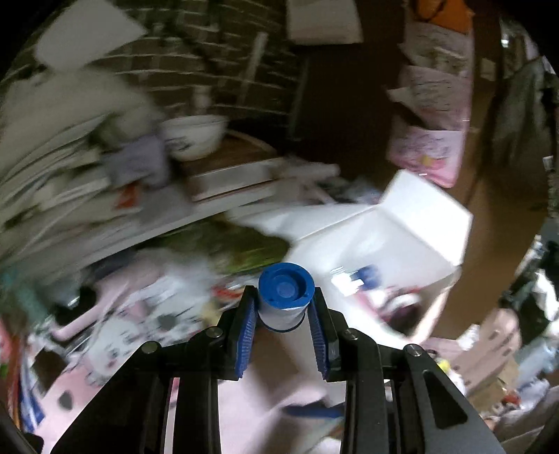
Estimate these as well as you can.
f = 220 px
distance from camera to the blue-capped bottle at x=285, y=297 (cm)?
10.5

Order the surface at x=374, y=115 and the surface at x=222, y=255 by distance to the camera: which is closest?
surface at x=222, y=255

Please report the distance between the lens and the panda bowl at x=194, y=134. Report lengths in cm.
27.2

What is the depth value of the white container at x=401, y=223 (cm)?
25.7

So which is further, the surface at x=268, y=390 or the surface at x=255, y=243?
surface at x=255, y=243

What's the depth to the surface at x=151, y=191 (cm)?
29.8

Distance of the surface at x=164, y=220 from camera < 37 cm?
Yep

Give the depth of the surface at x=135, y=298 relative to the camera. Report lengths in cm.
23.9

